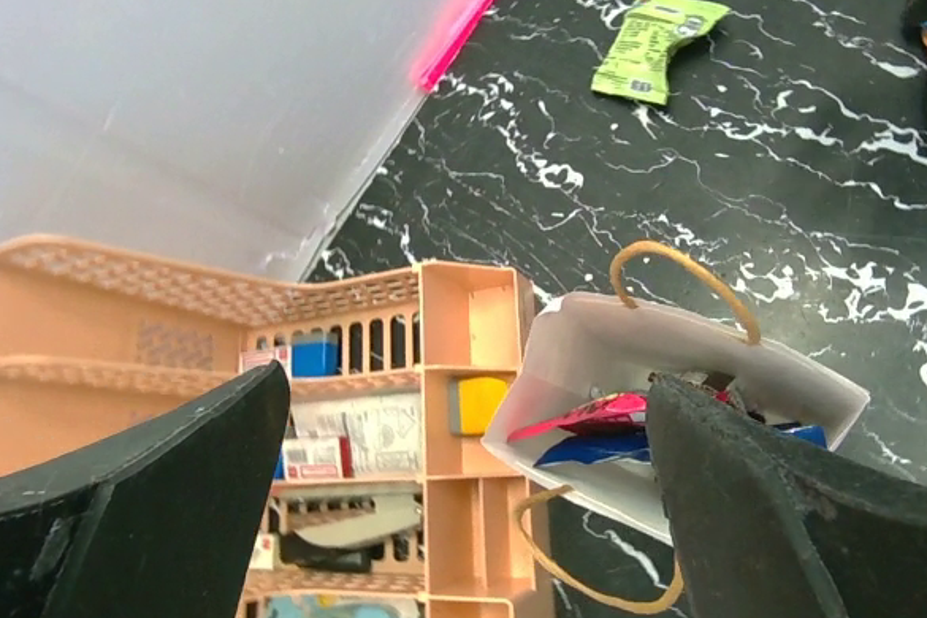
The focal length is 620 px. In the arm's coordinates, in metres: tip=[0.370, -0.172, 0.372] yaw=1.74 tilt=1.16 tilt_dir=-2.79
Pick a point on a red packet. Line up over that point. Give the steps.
Red packet: pixel (585, 412)
Where the gripper would land: (603, 425)
Offset right in the picture: about -0.009 m
Offset up in the picture: about 0.006 m
Picture right, in the arm's axes = (cos(yaw), sin(yaw)) = (cos(1.74), sin(1.74)) = (-0.168, 0.986)
Picture up, in the arm's axes = (-sin(yaw), cos(yaw)) = (-0.986, -0.168)
Move = offset right * picture right + offset up * picture up = -0.009 * (-0.168, 0.986) + 0.006 * (-0.986, -0.168) = (-0.004, -0.010) m
New position = tip + move = (0.370, -0.172) + (-0.004, -0.010) = (0.366, -0.182) m
Distance to move = sqrt((-0.004)^2 + (-0.010)^2) = 0.011 m
Lined up before moving (within 0.02 m)? 0.011 < 0.02, so yes
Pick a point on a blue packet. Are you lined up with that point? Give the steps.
Blue packet: pixel (606, 447)
Where the gripper would land: (603, 425)
Offset right in the picture: about -0.002 m
Offset up in the picture: about -0.011 m
Picture right, in the arm's axes = (cos(yaw), sin(yaw)) = (cos(1.74), sin(1.74)) = (-0.168, 0.986)
Picture up, in the arm's axes = (-sin(yaw), cos(yaw)) = (-0.986, -0.168)
Move = offset right * picture right + offset up * picture up = -0.002 * (-0.168, 0.986) + (-0.011) * (-0.986, -0.168) = (0.011, 0.000) m
New position = tip + move = (0.370, -0.172) + (0.011, 0.000) = (0.381, -0.172) m
Distance to move = sqrt(0.011^2 + 0.000^2) = 0.011 m
Lined up (within 0.02 m)? 0.011 < 0.02, so yes
